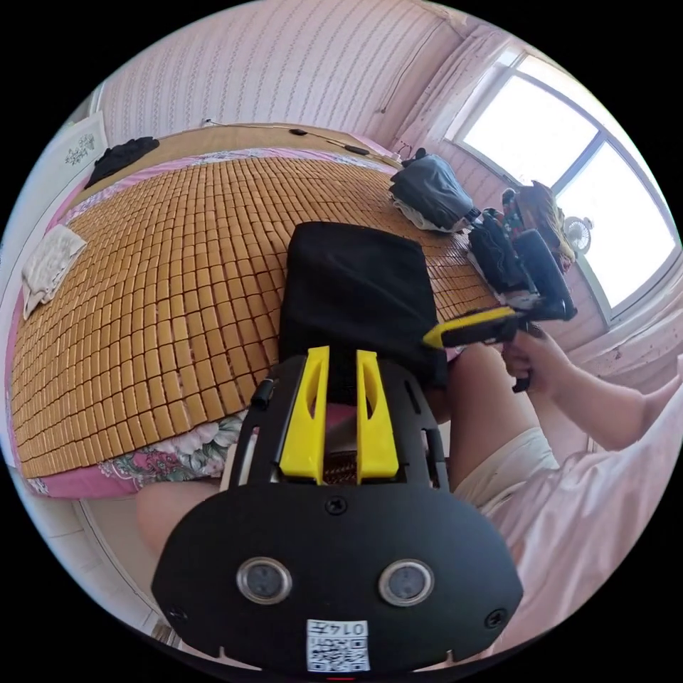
From where the camera stands, is the spot at (x=192, y=454) or the spot at (x=366, y=503) closer?
spot at (x=366, y=503)
How far back from the lens is the spot at (x=210, y=199) (m)?
0.418
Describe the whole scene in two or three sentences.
A person beside a bed is using hand-held grippers with yellow fingers near a folded black cloth. The bed is covered with a brown tiled mat over flowery bedding, with more clothes piled near its edges. Striped wallpaper and a bright window with pale pink curtains are in the background.
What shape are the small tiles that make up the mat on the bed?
They are rectangular.
From where this photo was taken, how far away is the bamboo mat seen at (x=178, y=248) (m)?
0.330
camera to the spot at (x=190, y=382) longer than camera to the spot at (x=462, y=294)?
no
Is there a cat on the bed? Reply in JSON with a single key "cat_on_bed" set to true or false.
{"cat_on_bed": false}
